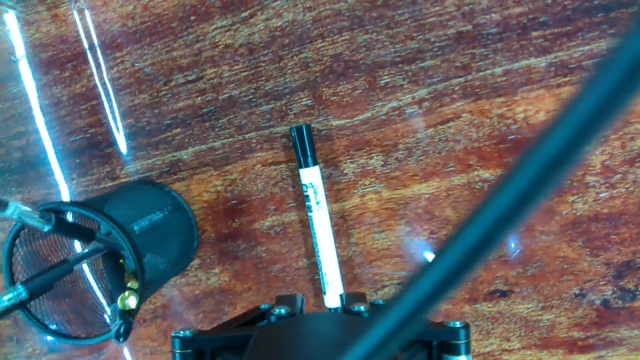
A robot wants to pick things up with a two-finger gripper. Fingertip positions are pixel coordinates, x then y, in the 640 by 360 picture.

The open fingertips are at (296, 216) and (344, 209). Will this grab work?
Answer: Yes

